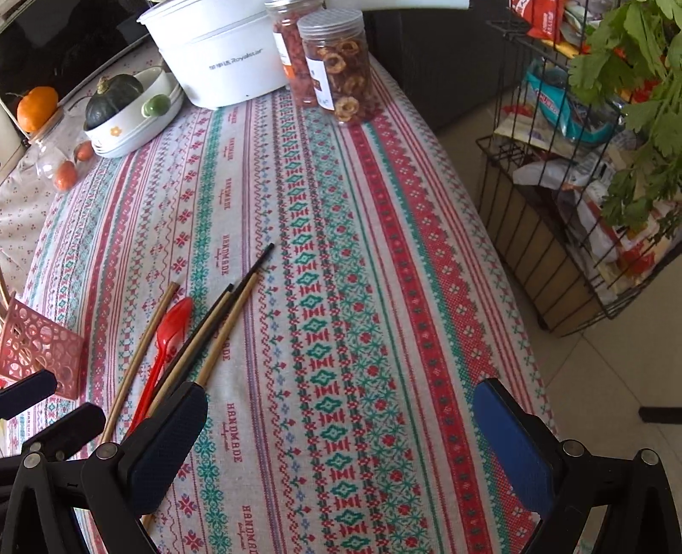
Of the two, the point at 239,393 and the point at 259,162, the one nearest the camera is the point at 239,393.
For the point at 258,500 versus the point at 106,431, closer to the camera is the point at 258,500.
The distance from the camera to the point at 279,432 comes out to 184 millimeters.
